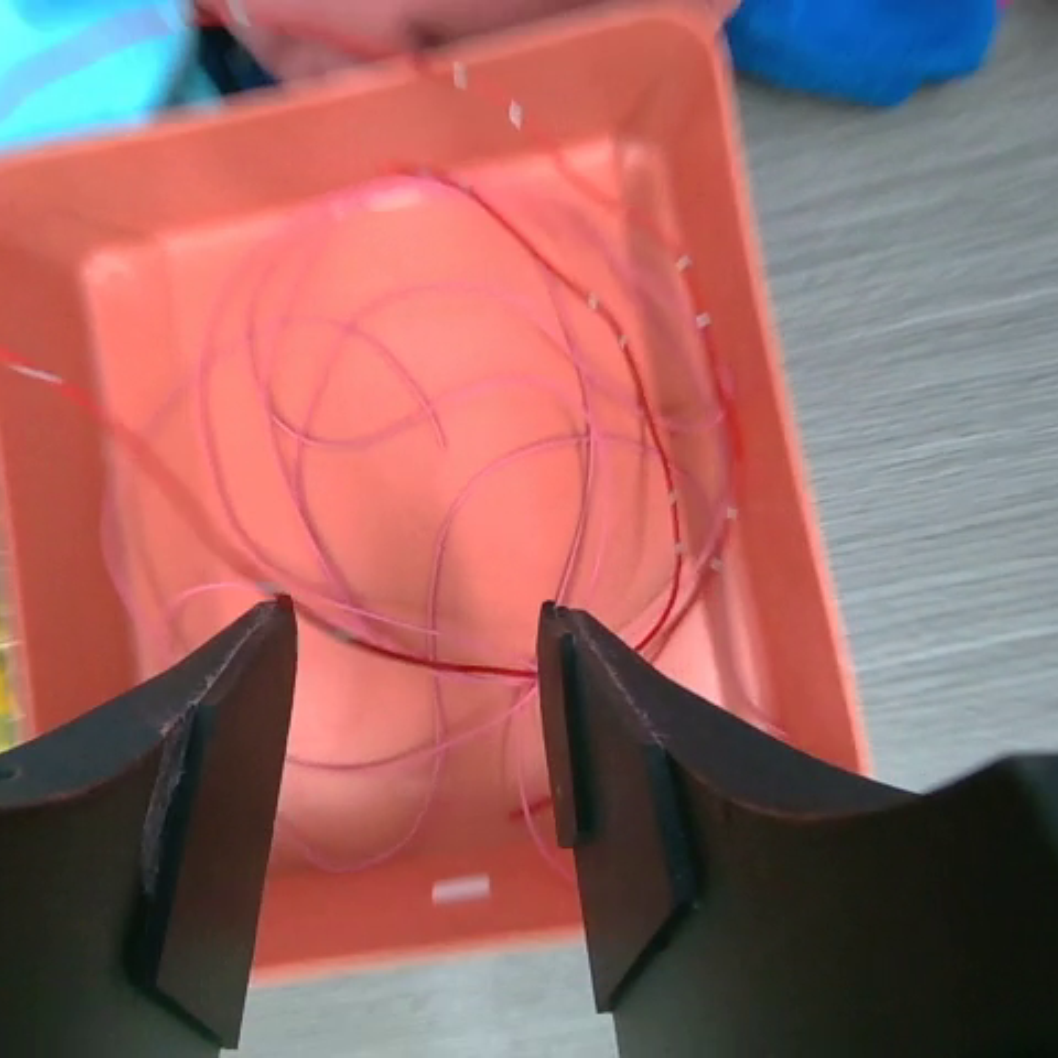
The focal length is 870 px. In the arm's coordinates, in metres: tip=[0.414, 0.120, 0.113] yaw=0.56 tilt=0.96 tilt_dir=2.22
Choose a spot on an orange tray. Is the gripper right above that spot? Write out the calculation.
Orange tray: at (111, 252)
Spot straight below the gripper: (469, 619)
Offset right in the picture: about -0.104 m
Offset up in the picture: about 0.107 m
Picture right, in the arm's axes = (cos(yaw), sin(yaw)) = (cos(0.56), sin(0.56)) = (0.847, 0.531)
Picture up, in the arm's axes = (-sin(yaw), cos(yaw)) = (-0.531, 0.847)
Move = offset right * picture right + offset up * picture up = -0.104 * (0.847, 0.531) + 0.107 * (-0.531, 0.847) = (-0.145, 0.035) m
Target = tip + move = (0.414, 0.120) + (-0.145, 0.035) = (0.269, 0.155) m
Length of the move = sqrt((-0.145)^2 + 0.035^2) = 0.149 m
Lined up (within 0.02 m)? 0.149 >= 0.02, so no
